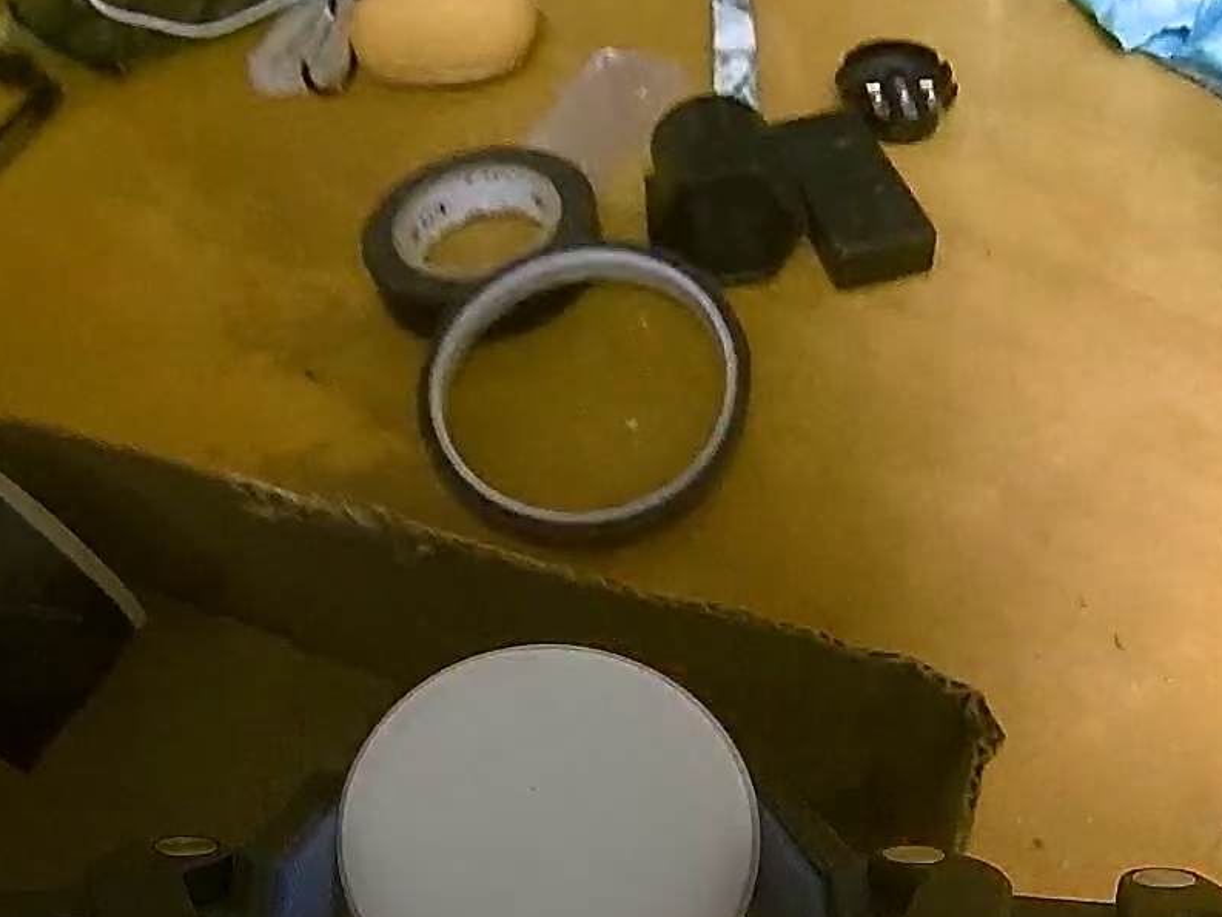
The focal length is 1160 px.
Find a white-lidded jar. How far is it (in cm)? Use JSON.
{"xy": [547, 817], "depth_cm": 11.9}
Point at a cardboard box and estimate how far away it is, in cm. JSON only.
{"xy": [503, 597], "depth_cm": 21.1}
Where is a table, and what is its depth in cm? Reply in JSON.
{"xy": [1104, 535], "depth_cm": 26.4}
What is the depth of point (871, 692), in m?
0.182
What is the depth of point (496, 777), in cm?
12.2
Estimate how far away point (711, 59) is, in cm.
39.8
